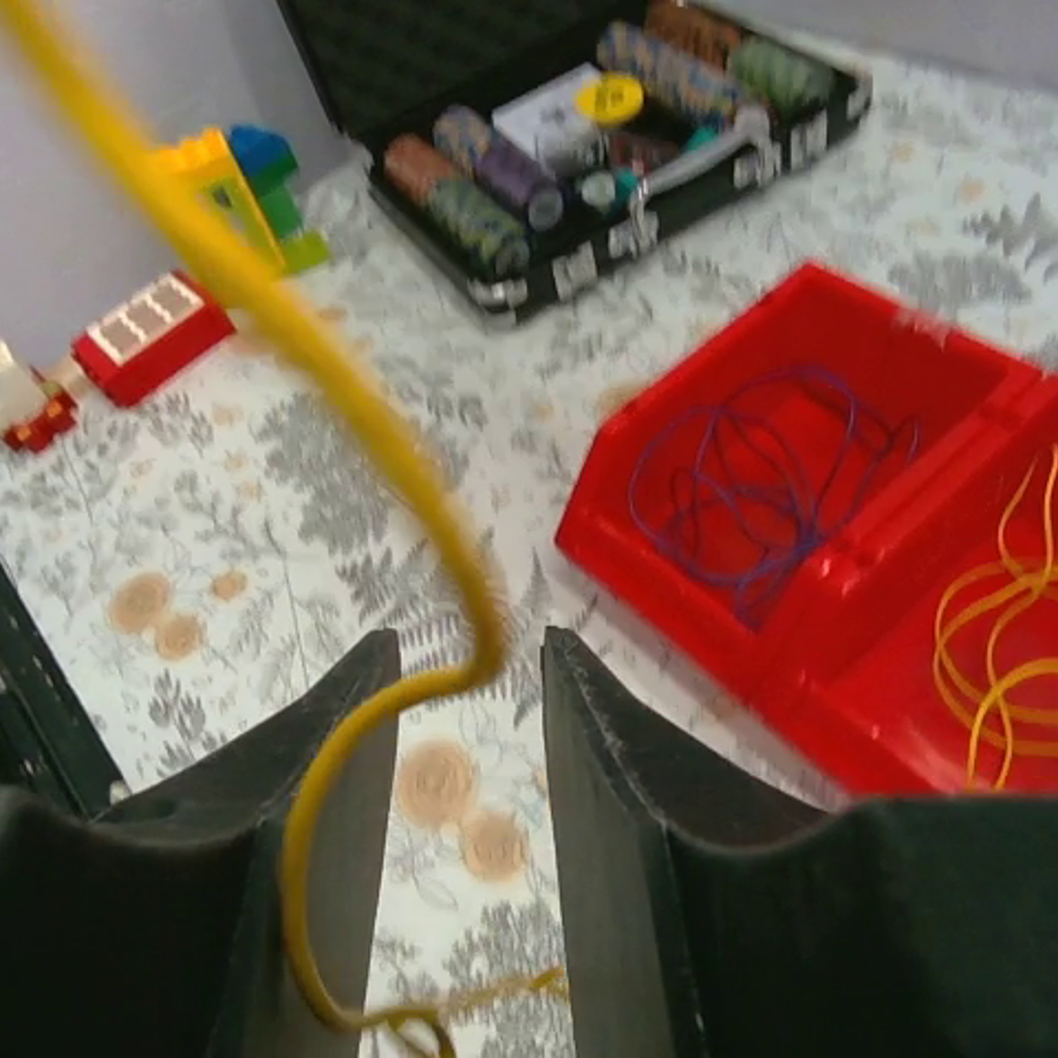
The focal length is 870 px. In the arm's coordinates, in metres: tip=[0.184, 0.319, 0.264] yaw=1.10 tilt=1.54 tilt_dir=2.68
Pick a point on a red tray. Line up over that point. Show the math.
Red tray: pixel (832, 662)
Spot straight below the gripper: (620, 958)
Error right in the picture ~ 0.099 m
Error up in the picture ~ 0.099 m
Picture right, in the arm's axes = (cos(yaw), sin(yaw)) = (cos(1.10), sin(1.10)) = (0.454, 0.891)
Picture up, in the arm's axes = (-sin(yaw), cos(yaw)) = (-0.891, 0.454)
Move = error right * picture right + error up * picture up = 0.099 * (0.454, 0.891) + 0.099 * (-0.891, 0.454) = (-0.043, 0.133) m
Target = tip + move = (0.184, 0.319) + (-0.043, 0.133) = (0.141, 0.452) m
Distance to move = sqrt((-0.043)**2 + 0.133**2) = 0.140 m
Lined up already (within 0.02 m)? 0.140 >= 0.02, so no
